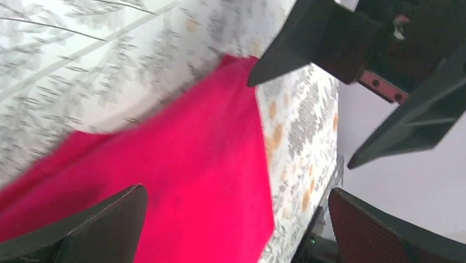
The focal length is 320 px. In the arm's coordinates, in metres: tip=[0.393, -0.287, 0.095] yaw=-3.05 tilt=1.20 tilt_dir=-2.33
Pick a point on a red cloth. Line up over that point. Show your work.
Red cloth: at (198, 159)
Spot straight below the gripper: (134, 175)
Error right in the picture ~ 0.059 m
Error up in the picture ~ -0.002 m
Picture right, in the arm's axes = (cos(yaw), sin(yaw)) = (cos(-3.05), sin(-3.05)) = (-0.996, -0.091)
Picture up, in the arm's axes = (-sin(yaw), cos(yaw)) = (0.091, -0.996)
Move = error right * picture right + error up * picture up = 0.059 * (-0.996, -0.091) + (-0.002) * (0.091, -0.996) = (-0.059, -0.003) m
New position = tip + move = (0.393, -0.287) + (-0.059, -0.003) = (0.334, -0.290) m
Distance to move = sqrt((-0.059)**2 + (-0.003)**2) = 0.059 m
Lined up already (within 0.02 m)? 0.059 >= 0.02, so no
